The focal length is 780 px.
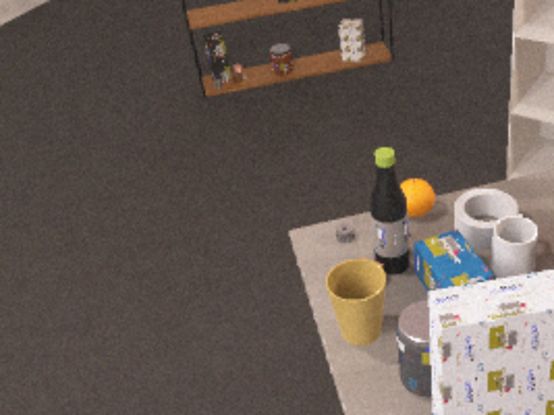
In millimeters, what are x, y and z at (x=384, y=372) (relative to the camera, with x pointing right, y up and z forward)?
(161, -245, 1149)

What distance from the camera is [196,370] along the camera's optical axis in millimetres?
2089

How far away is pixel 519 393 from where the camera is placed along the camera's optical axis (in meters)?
0.917

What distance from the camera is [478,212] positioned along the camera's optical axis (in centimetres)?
138.8

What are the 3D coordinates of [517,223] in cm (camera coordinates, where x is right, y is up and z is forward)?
(39.5, -2.6, 125.2)

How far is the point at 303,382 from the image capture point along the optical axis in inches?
78.71

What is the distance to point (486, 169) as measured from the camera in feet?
8.468

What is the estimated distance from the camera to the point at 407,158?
2.692 metres

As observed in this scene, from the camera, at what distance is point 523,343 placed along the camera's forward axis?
86.2 cm

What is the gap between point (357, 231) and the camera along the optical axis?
4.620 ft

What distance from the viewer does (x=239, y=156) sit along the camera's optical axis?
112.24 inches
